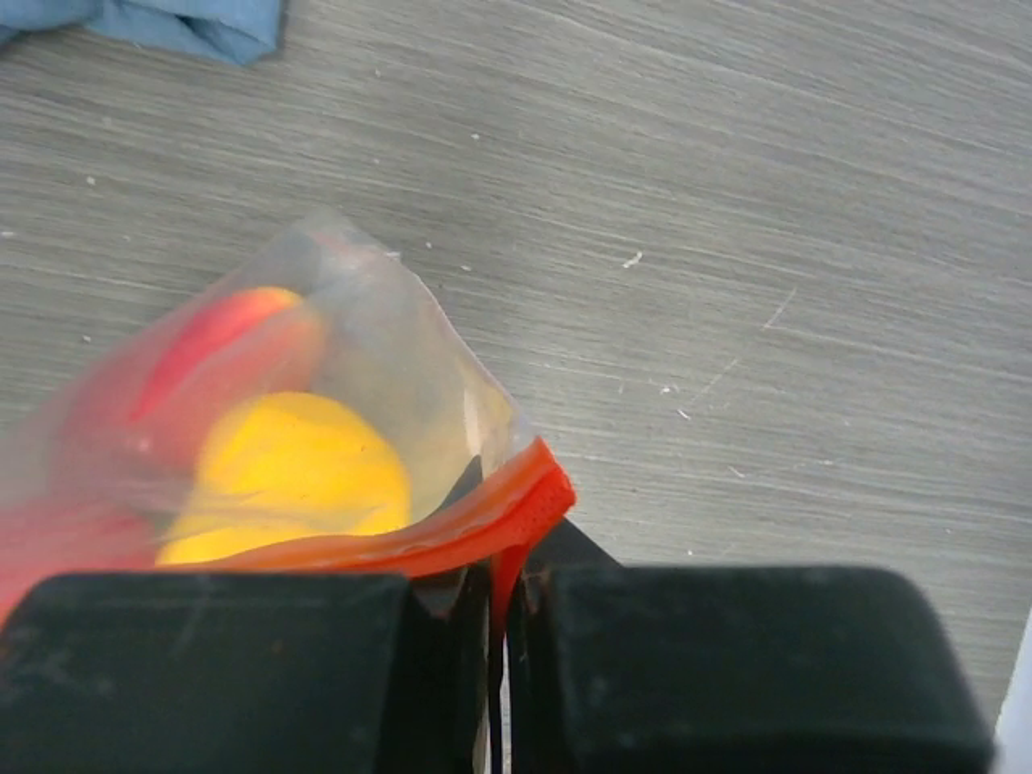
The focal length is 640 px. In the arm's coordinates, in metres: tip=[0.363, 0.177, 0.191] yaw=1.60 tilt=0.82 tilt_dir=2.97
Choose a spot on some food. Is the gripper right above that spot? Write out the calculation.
Food: pixel (292, 466)
Where the gripper would land: (435, 404)
Error right in the image: about -0.067 m
Error up in the image: about -0.024 m
Image right, in the arm's axes = (cos(yaw), sin(yaw)) = (cos(1.60), sin(1.60)) = (-0.029, 1.000)
Image up, in the arm's axes = (-sin(yaw), cos(yaw)) = (-1.000, -0.029)
Move = error right * image right + error up * image up = -0.067 * (-0.029, 1.000) + (-0.024) * (-1.000, -0.029) = (0.026, -0.066) m
New position = tip + move = (0.363, 0.177) + (0.026, -0.066) = (0.389, 0.111) m
Distance to move = sqrt(0.026^2 + (-0.066)^2) = 0.071 m
Lined up (within 0.02 m)? 0.071 >= 0.02, so no
